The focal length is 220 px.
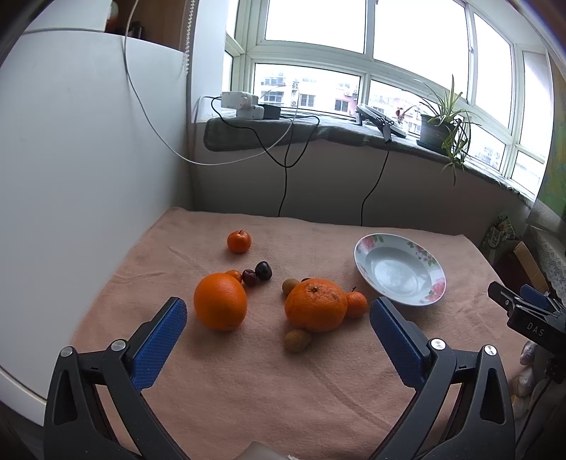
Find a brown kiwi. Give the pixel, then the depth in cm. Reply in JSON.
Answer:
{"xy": [297, 340], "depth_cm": 21.8}

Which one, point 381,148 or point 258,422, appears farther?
point 381,148

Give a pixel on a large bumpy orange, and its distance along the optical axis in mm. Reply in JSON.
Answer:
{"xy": [316, 304], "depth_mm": 223}

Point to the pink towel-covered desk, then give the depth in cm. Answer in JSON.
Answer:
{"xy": [283, 389], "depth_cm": 18.4}

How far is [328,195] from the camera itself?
1.892 ft

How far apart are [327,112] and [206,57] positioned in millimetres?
879

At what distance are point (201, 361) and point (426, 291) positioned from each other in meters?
0.34

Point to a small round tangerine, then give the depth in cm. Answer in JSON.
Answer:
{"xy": [356, 304], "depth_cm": 25.6}

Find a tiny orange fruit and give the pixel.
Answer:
(234, 275)

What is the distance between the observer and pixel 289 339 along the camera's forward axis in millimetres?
221

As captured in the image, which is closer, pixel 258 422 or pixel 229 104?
pixel 258 422

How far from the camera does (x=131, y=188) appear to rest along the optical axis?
311 mm

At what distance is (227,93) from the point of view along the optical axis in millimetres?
507

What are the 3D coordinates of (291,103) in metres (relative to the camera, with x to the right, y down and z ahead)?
(0.075, -0.794, 1.141)

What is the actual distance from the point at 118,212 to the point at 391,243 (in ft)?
1.62

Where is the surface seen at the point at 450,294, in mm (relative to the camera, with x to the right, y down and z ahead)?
(315, 109, 298)

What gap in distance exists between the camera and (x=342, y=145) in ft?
1.66

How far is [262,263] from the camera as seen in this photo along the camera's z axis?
31.8cm

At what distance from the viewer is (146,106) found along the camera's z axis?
29.6 centimetres

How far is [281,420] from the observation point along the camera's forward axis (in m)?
0.15

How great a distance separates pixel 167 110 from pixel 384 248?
1.762 ft

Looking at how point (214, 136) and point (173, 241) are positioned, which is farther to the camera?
point (214, 136)
